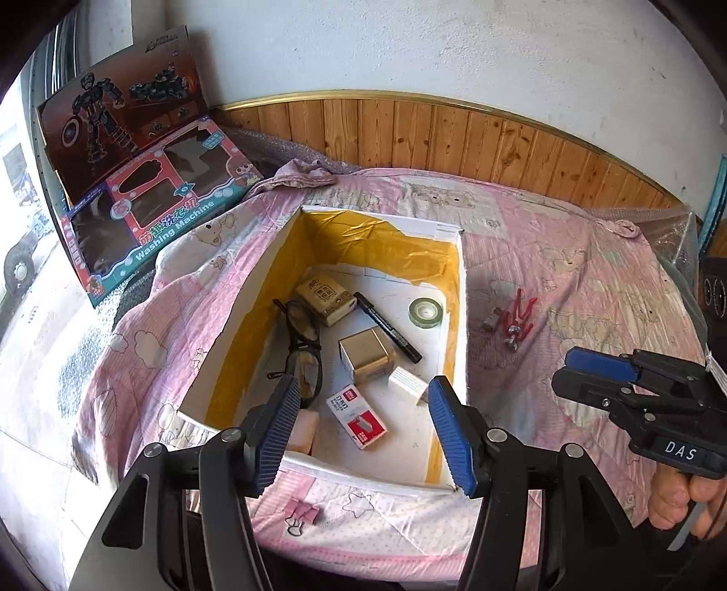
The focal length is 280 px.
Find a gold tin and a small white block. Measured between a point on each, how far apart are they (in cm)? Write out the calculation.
Gold tin: pixel (366, 356), depth ≈ 30.4 cm
Small white block: pixel (408, 384), depth ≈ 30.0 cm
Offset across the image ≈ 5.7 cm
Depth offset = 30.4 − 30.0 = 0.4 cm
Straight-line distance = √(offset across the image² + depth offset²) = √(5.7² + 0.4²) = 5.7 cm
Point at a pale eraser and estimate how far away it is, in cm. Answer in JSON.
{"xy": [303, 430], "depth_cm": 26.0}
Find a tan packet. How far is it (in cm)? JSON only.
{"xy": [325, 295], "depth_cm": 38.4}
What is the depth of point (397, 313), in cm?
39.9
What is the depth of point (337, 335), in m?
0.374
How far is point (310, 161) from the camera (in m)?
0.663
